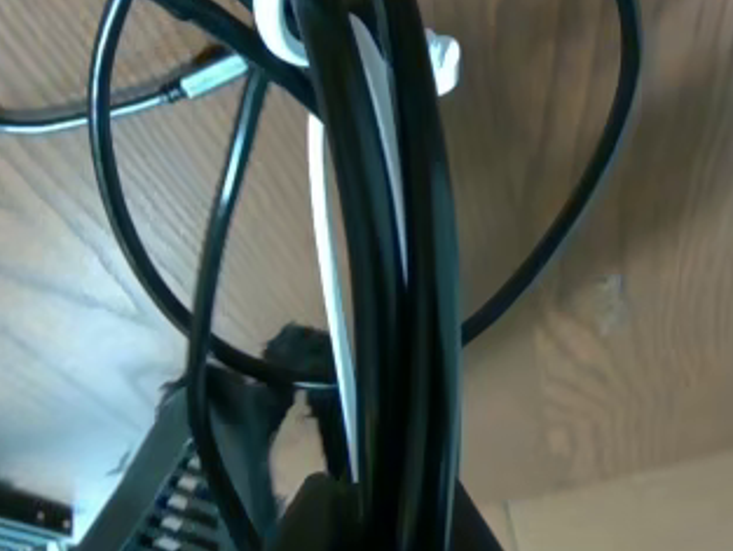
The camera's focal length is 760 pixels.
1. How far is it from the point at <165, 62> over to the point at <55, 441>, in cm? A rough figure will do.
Around 35cm
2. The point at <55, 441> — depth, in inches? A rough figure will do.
Around 20in
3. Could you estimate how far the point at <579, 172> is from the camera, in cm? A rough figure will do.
Around 32cm
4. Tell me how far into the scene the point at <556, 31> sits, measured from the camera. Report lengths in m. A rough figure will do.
Around 0.24m
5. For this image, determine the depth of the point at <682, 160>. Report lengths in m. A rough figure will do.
Around 0.32m
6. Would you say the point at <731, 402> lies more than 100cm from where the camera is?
No
